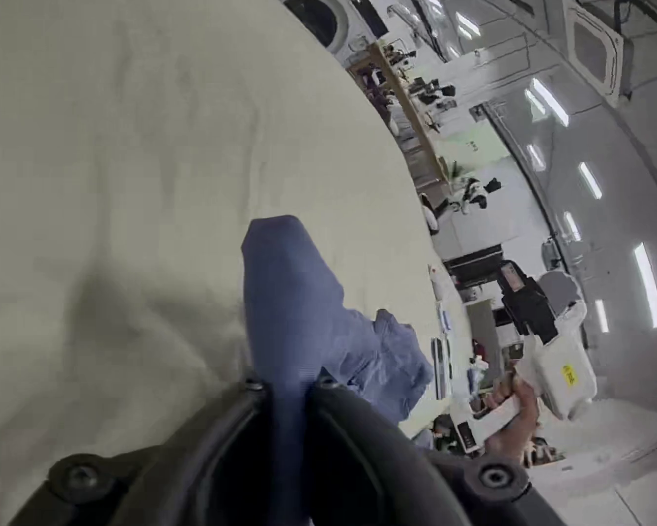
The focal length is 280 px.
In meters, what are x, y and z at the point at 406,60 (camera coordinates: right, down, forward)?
(2.038, -4.709, 5.377)

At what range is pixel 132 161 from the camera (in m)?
0.143

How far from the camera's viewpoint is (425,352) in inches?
24.83

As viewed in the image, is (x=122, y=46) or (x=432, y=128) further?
(x=432, y=128)

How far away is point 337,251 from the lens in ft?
1.218

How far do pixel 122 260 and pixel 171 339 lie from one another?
56mm

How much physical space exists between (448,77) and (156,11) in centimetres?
736.0

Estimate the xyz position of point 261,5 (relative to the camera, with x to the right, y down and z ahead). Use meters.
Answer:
(-0.125, -0.574, 0.434)

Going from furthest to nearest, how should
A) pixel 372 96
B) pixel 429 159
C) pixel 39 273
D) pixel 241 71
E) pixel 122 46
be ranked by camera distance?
pixel 372 96 → pixel 429 159 → pixel 241 71 → pixel 122 46 → pixel 39 273

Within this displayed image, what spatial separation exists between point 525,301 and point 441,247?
16.575ft

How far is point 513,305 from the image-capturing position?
33.4 centimetres

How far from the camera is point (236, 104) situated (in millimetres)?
255

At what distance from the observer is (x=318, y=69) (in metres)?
0.591

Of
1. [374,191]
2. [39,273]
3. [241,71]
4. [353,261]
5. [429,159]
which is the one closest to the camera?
[39,273]

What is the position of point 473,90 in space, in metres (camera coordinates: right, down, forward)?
(3.770, -4.095, 5.536)

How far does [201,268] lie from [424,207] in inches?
168.66

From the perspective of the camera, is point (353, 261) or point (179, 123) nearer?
point (179, 123)

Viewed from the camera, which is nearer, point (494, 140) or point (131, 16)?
point (131, 16)

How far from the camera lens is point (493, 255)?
5.661 m

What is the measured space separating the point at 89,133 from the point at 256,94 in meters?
0.232

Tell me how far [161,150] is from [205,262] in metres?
0.089

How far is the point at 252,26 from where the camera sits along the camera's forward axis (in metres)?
0.350

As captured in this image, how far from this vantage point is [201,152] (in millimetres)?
201
